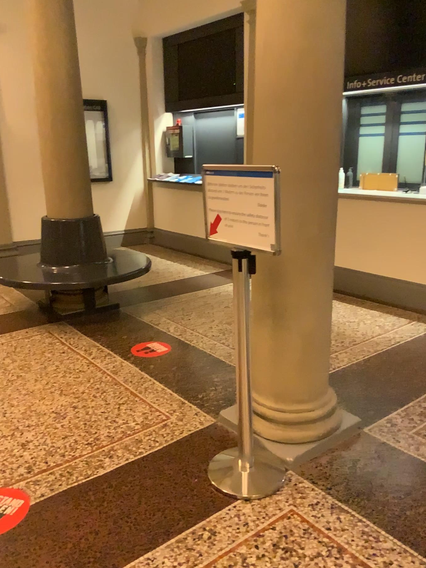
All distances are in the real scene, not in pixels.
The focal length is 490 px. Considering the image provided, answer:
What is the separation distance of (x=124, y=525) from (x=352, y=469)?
3.39 feet

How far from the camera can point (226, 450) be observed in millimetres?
2359

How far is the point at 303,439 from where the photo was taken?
2371 mm

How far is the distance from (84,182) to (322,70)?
2862mm

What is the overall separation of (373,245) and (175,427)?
2983mm

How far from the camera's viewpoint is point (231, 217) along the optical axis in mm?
1944

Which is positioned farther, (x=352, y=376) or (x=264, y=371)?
(x=352, y=376)

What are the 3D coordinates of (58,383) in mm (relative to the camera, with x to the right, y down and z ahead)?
(-977, 627, 3144)

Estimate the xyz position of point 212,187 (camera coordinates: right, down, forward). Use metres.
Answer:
(0.00, -0.39, 1.98)

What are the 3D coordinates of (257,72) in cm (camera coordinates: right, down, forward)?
(18, -88, 206)

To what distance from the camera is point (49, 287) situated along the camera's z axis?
13.0 feet

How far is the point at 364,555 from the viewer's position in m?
1.78

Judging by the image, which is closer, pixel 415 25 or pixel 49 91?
pixel 49 91

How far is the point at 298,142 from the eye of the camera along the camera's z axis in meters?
2.05

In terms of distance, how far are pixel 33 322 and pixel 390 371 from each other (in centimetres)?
289

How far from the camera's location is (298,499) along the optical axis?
2058 millimetres

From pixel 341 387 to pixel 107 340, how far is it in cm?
179

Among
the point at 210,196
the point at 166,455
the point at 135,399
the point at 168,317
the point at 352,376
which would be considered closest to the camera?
the point at 210,196

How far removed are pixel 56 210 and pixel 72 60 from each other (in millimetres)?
1238

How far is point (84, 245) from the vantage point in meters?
4.33

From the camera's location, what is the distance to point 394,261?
4.61 meters

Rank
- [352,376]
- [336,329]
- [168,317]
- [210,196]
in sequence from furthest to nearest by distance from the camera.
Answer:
[168,317] > [336,329] > [352,376] > [210,196]

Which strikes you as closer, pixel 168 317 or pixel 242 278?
pixel 242 278
